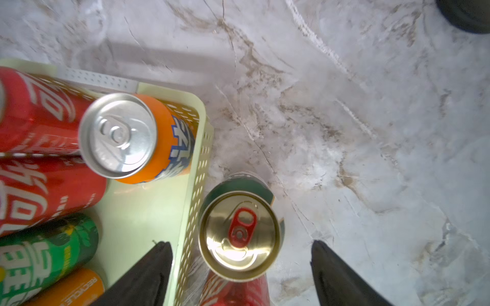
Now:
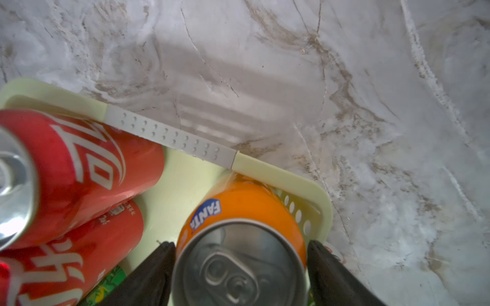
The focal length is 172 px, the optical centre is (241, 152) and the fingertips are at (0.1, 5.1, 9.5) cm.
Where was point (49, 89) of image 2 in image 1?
[21, 62]
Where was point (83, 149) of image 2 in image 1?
[38, 87]
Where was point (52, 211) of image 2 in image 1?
[13, 117]
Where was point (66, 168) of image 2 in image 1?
[23, 93]
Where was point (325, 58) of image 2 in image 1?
[232, 34]
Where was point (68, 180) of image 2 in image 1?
[24, 100]
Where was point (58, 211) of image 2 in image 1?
[17, 118]
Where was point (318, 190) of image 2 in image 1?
[194, 99]
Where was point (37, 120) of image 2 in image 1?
[8, 69]
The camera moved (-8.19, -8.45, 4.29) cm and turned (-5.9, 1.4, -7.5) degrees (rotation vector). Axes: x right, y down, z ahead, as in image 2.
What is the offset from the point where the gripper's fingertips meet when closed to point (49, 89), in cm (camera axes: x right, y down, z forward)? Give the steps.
In image 1: (21, 62)
Lens distortion: small
With the camera's turn undone = (21, 62) rotated by (5.9, -1.4, 7.5) degrees = (9, 2)
Parallax in y = 2 - 89 = -87 px
Pixels from centre = 2 - 152 = -150 px
Depth = (focal length * move down - pixels from centre * move ahead) / parallax = (172 * (-8.45) - (-150) * 4.29) / (-87) = (-1453.4 - (-643.5)) / (-87) = -809.9 / (-87) = 9.3 cm
Right of the camera ≈ -10.4 cm
Down from the camera ≈ -3.2 cm
From the fingertips = (right, down, depth) - fingertips = (-10.4, -3.2, 9.3) - (0.1, 5.1, 9.5) = (-10.5, -8.3, -0.2) cm
Between the fingers? no
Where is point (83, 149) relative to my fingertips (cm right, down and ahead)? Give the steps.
In image 1: (38, 87)
Lens distortion: small
With the camera's turn undone = (38, 87) rotated by (5.9, -1.4, 7.5) degrees = (28, 34)
Parallax in y = 34 - 149 = -115 px
Pixels from centre = 34 - 152 = -118 px
Depth = (focal length * move down - pixels from centre * move ahead) / parallax = (172 * (-8.45) - (-118) * 4.29) / (-115) = (-1453.4 - (-506.22)) / (-115) = -947.18 / (-115) = 8.2 cm
Right of the camera = (x - centre x) * depth / focal length = (83 - 241) * 8.2 / 172 = -7.5 cm
Down from the camera = (y - centre y) * depth / focal length = (149 - 152) * 8.2 / 172 = -0.1 cm
From the fingertips = (right, down, depth) - fingertips = (-7.5, -0.1, 8.2) - (0.1, 5.1, 9.5) = (-7.6, -5.2, -1.3) cm
Between the fingers? no
